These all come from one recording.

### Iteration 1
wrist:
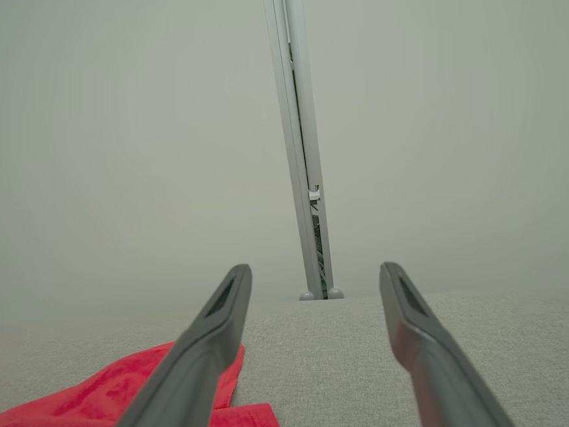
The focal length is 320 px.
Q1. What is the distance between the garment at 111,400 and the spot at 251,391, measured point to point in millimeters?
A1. 121 mm.


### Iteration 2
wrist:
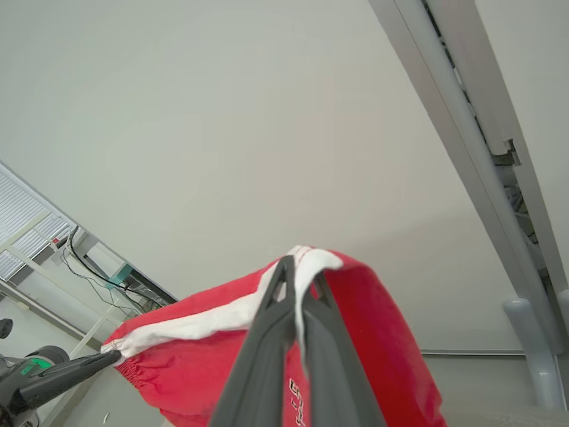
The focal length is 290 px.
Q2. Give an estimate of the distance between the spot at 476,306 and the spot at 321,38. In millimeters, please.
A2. 431 mm.

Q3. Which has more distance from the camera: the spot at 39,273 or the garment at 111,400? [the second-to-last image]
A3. The spot at 39,273.

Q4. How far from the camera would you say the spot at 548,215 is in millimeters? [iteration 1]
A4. 643 mm.

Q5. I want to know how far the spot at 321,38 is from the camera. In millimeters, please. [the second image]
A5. 284 mm.

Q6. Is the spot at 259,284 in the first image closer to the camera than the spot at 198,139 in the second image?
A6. No.

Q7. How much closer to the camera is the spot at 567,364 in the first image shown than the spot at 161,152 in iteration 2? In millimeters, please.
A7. 191 mm.

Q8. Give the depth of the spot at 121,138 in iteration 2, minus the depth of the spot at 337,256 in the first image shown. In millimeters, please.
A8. -288 mm.

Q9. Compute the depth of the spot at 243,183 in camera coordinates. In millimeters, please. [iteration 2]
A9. 436 mm.

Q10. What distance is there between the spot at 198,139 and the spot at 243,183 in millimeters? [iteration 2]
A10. 85 mm.

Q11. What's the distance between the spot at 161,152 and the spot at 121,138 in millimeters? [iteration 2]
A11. 69 mm.

